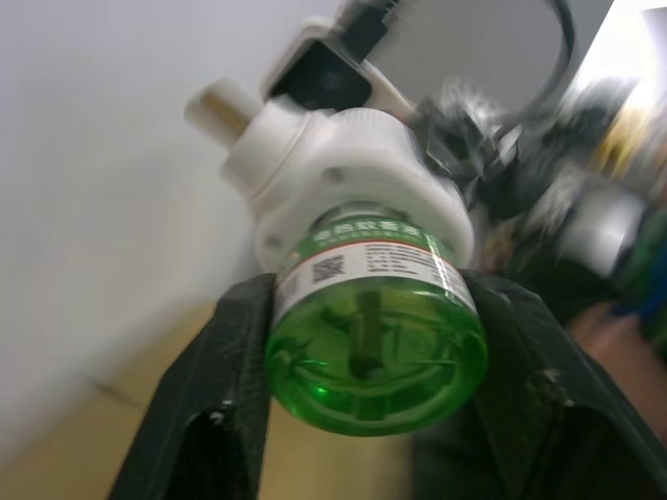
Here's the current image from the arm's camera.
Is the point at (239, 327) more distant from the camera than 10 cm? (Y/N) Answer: N.
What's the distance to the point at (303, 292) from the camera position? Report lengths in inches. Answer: 2.9 in.
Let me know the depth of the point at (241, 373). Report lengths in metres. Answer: 0.061 m.
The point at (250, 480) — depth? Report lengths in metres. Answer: 0.063 m.
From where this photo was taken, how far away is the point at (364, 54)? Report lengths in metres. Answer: 0.176 m.
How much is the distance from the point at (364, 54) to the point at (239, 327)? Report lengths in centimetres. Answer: 14.7 cm.
